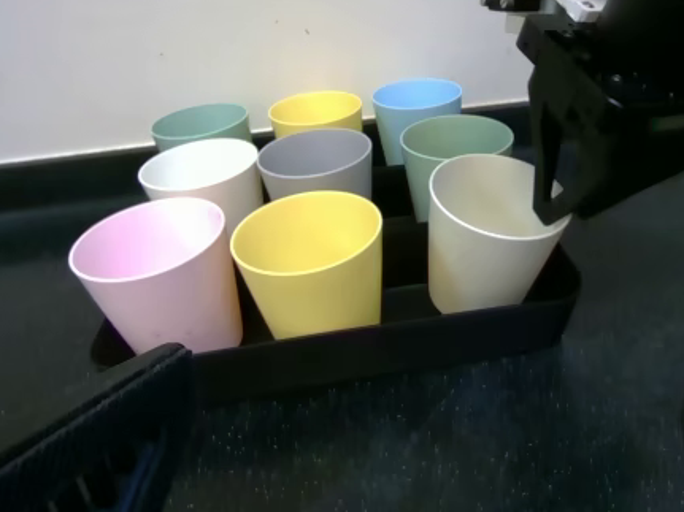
Determine whether the yellow cup at (x=305, y=243) is narrower than 20 centimetres. Reply YES or NO.
Answer:
YES
How much is the width of the white cup at (x=492, y=243) (centimetres)? Round it.
Answer:
7 centimetres
